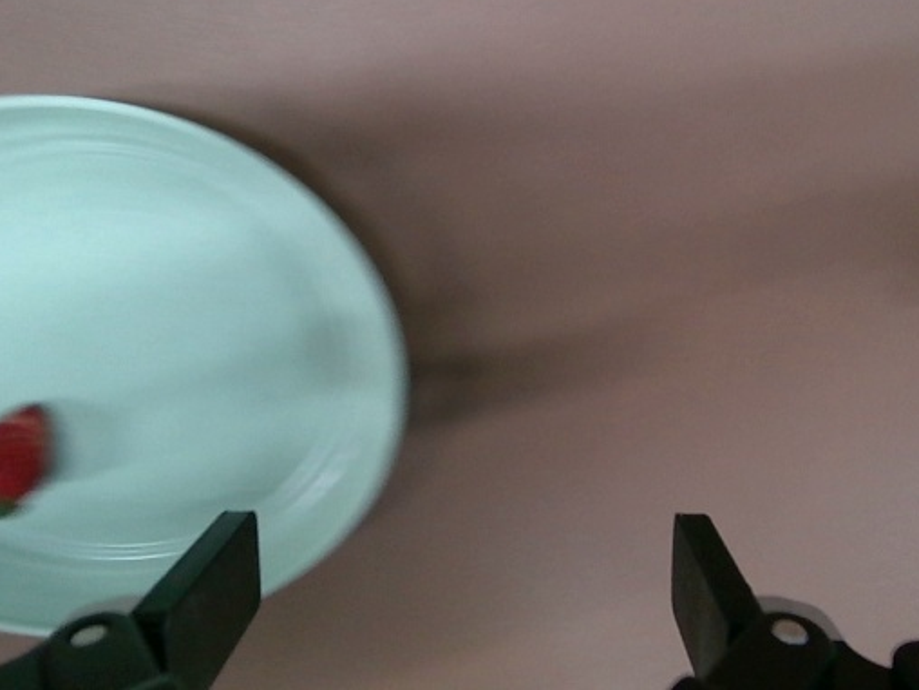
**Horizontally speaking, would a leftward step take the gripper toward the strawberry at (x=2, y=464)?**
yes

**Is the round mint-green plate at (x=134, y=274) to the right or left of the gripper in the image?**
left

**Based on this camera view, which vertical direction (up or down) moves the gripper away from the round mint-green plate at (x=134, y=274)?**
down

**The strawberry at (x=2, y=464) won't move. To reach it, does the round mint-green plate at (x=134, y=274) go up or down in the image?**
down

